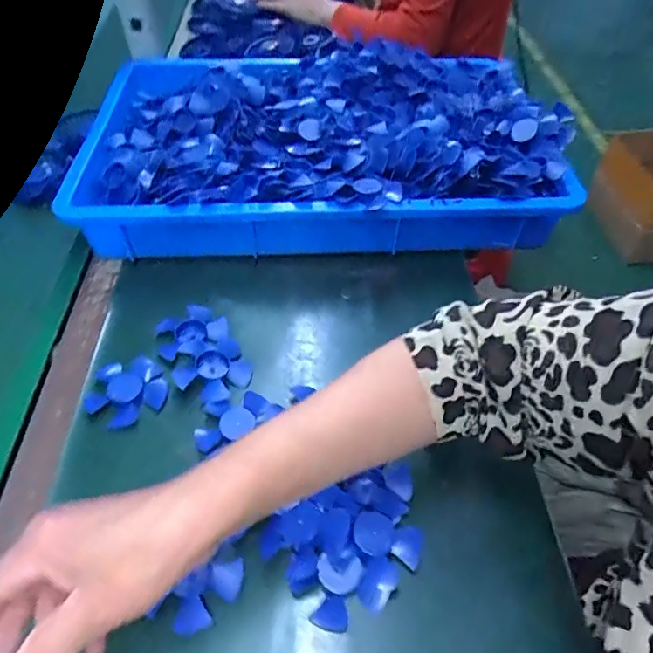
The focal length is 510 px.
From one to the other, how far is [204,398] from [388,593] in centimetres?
22.4

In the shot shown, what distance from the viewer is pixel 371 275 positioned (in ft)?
1.924

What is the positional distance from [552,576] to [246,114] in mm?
558

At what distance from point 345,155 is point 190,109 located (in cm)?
20.6

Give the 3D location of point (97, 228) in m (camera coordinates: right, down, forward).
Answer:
(-0.241, -0.103, 0.532)

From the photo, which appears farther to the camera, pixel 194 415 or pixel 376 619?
pixel 194 415

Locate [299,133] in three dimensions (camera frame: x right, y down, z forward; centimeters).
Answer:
(-3.2, -23.0, 60.3)

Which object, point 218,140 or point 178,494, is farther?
point 218,140

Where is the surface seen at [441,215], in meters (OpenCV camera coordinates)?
(0.123, -0.119, 0.540)

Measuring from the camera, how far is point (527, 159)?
564mm

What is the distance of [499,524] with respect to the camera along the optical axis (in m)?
0.391

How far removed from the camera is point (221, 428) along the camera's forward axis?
435 mm

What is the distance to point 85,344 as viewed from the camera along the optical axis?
0.501 metres

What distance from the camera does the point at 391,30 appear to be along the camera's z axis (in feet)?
2.882

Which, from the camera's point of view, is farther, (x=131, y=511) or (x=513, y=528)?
(x=513, y=528)

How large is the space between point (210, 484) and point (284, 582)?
14.5 cm

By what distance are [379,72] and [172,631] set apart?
60.3 centimetres

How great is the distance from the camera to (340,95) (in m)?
0.622

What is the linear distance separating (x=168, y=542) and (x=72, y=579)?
4.9 cm

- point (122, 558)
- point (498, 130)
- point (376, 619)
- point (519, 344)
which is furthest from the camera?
point (498, 130)

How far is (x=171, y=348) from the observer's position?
1.645 ft

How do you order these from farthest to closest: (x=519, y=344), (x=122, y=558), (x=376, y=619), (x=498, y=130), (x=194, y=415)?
1. (x=498, y=130)
2. (x=194, y=415)
3. (x=376, y=619)
4. (x=519, y=344)
5. (x=122, y=558)

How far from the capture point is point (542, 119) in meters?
0.604
